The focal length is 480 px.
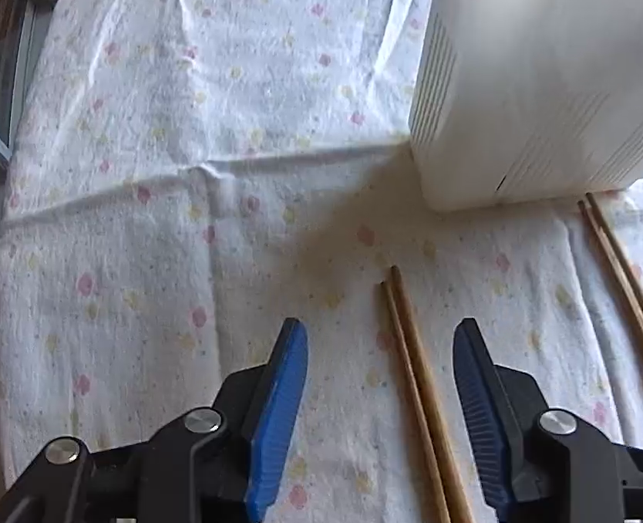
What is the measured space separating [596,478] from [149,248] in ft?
0.700

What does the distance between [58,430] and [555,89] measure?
0.257 meters

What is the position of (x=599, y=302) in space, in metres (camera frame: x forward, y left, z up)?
(0.209, -0.138, -0.024)

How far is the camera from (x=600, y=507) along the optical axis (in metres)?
0.056

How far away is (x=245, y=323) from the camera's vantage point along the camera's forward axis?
8.38 inches

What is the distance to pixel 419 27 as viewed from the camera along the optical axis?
0.906 ft

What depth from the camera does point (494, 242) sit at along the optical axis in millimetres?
222

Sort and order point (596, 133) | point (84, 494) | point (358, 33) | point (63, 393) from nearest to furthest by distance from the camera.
point (84, 494) → point (596, 133) → point (63, 393) → point (358, 33)

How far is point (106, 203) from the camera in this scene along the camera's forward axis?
0.235 meters

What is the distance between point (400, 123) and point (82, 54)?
22.3 centimetres

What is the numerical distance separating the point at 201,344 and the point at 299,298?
1.97 inches

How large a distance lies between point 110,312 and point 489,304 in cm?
18.2

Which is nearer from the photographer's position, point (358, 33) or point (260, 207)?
point (260, 207)

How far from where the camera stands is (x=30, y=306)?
0.217m

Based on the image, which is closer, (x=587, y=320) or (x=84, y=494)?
(x=84, y=494)

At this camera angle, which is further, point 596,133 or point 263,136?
point 263,136

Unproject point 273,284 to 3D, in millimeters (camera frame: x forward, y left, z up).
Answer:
(219, 22, -11)

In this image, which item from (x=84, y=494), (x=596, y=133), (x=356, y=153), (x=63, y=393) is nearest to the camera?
(x=84, y=494)

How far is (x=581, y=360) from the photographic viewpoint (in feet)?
0.660

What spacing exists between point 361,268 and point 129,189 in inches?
5.09

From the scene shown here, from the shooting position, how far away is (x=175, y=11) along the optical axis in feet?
0.939

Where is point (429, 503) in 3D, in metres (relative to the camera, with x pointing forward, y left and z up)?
(0.183, -0.043, -0.106)

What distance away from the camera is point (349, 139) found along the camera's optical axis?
0.244 metres
